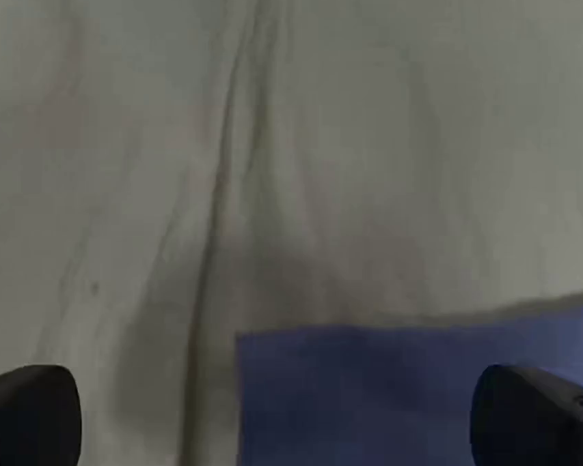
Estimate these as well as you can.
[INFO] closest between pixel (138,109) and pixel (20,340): pixel (20,340)
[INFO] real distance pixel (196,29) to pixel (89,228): 9.4 centimetres
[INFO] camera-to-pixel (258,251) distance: 12.0 centimetres
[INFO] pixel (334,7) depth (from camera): 16.3 centimetres
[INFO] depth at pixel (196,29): 14.5 centimetres
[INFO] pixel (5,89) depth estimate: 12.1 centimetres
